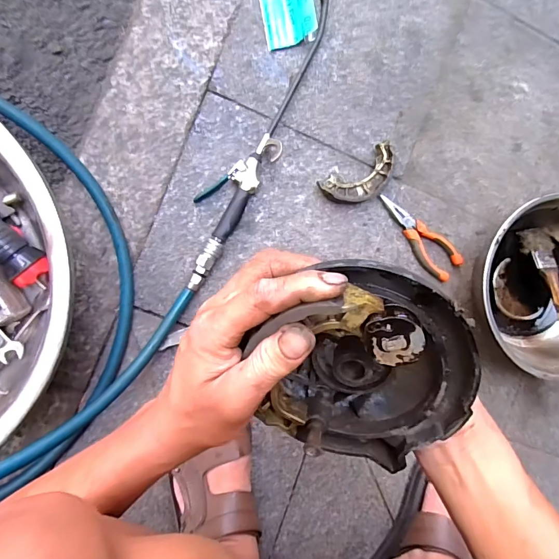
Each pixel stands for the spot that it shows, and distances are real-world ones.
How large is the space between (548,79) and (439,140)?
203 mm

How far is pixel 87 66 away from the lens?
0.488m

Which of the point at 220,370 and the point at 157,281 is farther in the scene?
the point at 157,281

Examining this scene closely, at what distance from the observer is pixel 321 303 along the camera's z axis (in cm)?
20.8

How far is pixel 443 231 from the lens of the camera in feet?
1.900

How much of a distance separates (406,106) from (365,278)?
431 millimetres

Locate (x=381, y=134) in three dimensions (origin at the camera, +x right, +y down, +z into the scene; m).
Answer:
(0.146, -0.208, 0.556)

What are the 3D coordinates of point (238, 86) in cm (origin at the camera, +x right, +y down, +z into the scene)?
(-5.6, -26.0, 52.0)

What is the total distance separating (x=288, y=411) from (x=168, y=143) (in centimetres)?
39.0

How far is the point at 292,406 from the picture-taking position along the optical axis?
0.269 m

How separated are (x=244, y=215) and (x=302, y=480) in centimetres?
37.0

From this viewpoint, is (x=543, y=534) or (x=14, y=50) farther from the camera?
(x=14, y=50)

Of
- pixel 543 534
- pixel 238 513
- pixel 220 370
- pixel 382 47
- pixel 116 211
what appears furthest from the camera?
pixel 382 47

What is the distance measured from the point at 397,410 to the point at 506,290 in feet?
1.377

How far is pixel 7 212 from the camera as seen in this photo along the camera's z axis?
45.5 cm

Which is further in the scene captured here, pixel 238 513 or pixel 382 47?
pixel 382 47

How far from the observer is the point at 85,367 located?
50.1cm

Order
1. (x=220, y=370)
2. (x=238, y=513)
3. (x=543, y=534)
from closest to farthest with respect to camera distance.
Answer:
(x=220, y=370) → (x=543, y=534) → (x=238, y=513)

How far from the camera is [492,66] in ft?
1.894

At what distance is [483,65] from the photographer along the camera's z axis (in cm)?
57.6

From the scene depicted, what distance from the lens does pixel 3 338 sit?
1.503 ft

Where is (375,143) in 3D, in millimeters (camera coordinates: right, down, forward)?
(137, -194, 552)

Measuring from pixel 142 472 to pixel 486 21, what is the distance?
71.8 centimetres
